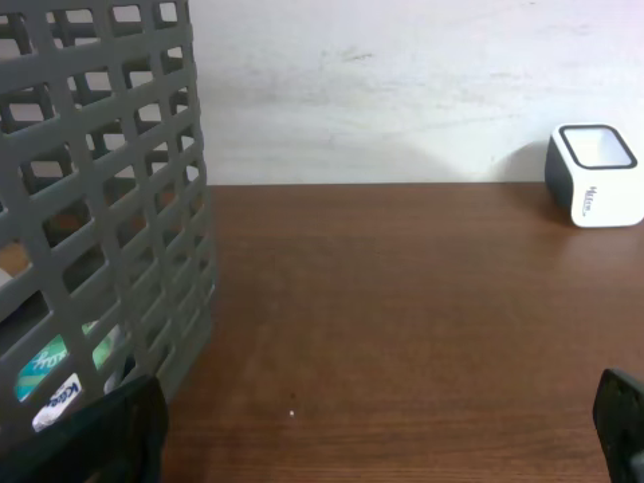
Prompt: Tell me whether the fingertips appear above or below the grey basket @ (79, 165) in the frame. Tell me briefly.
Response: The fingertips appear below the grey basket @ (79, 165) in the frame.

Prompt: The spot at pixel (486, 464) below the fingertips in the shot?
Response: Yes.

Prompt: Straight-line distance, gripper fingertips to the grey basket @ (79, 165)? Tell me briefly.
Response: Distance from the fingertips to the grey basket: 15.8 cm.

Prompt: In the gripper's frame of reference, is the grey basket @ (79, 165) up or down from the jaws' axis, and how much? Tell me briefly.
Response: Move the gripper 2.4 cm up.

